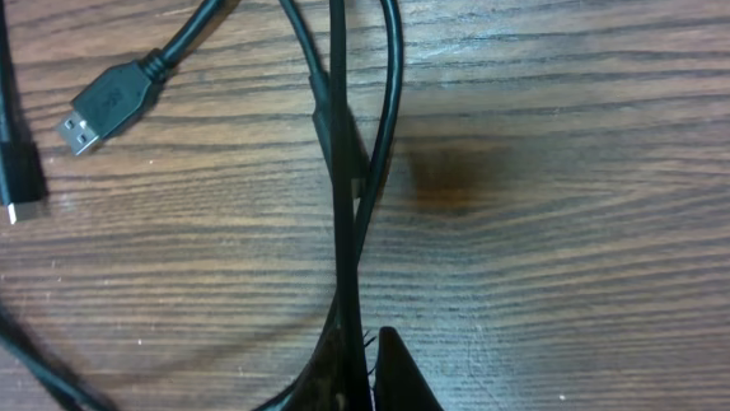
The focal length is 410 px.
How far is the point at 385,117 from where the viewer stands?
130 mm

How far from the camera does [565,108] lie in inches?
4.87

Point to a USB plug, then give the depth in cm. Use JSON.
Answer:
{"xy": [103, 106], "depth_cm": 14.0}

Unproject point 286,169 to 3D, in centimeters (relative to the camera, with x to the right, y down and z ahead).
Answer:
(-2.6, -1.2, 14.1)

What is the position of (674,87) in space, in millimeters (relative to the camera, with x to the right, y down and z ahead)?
(91, -35, 118)

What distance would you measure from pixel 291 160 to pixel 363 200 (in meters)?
0.028

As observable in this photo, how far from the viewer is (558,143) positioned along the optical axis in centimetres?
12.6

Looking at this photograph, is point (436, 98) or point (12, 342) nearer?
point (436, 98)

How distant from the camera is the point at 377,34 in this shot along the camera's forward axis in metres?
0.128

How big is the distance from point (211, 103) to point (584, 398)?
0.534 ft

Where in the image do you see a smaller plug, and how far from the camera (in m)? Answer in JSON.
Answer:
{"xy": [17, 173], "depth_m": 0.151}

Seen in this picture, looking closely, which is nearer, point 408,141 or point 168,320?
point 408,141

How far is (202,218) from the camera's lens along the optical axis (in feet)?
0.488

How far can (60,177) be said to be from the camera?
154 millimetres

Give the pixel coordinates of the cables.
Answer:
[340,135]

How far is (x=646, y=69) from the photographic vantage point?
4.65 inches

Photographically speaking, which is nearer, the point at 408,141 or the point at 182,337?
the point at 408,141

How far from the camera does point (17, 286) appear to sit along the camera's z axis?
16.7cm

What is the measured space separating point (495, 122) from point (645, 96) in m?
0.044
